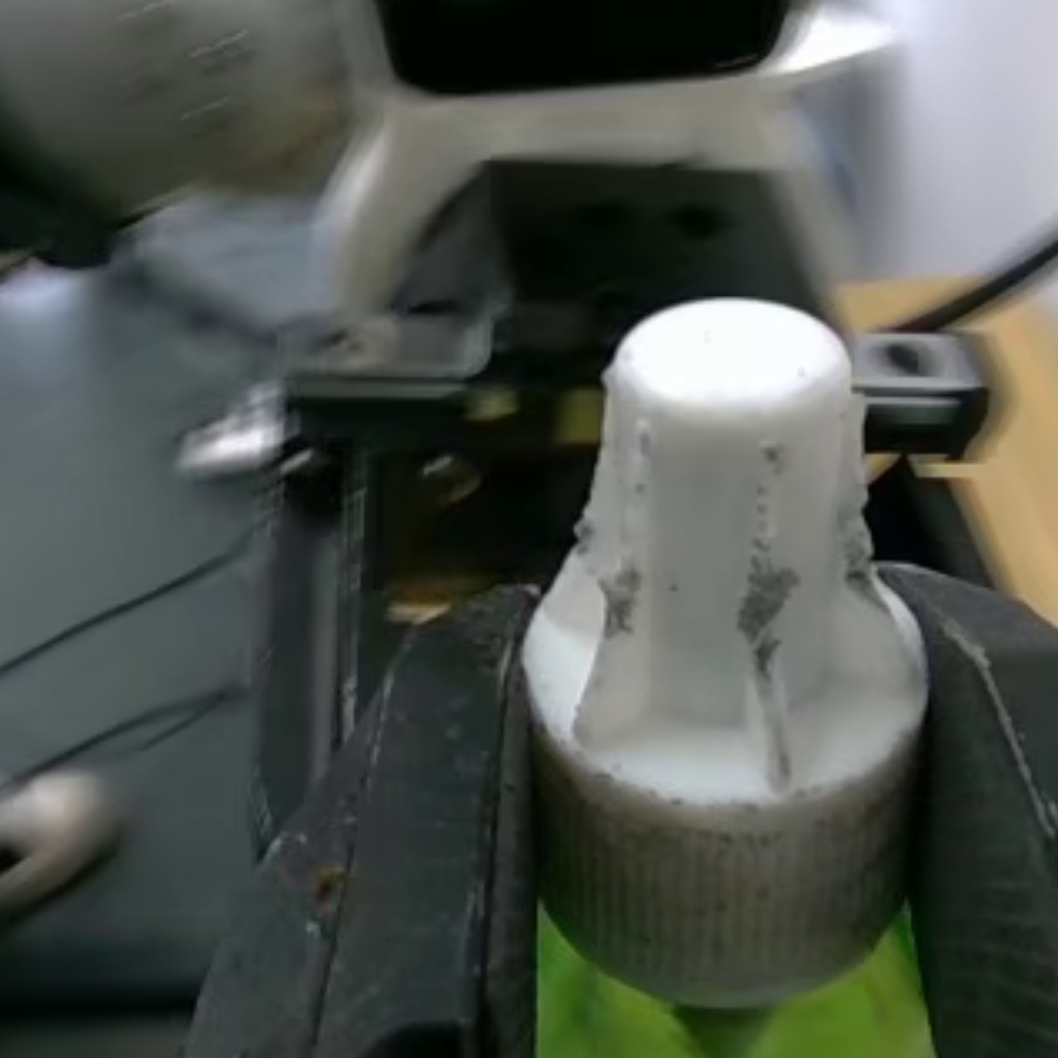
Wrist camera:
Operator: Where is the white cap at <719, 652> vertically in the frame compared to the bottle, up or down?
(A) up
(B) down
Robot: (A) up
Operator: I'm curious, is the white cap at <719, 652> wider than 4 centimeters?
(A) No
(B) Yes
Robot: (A) No
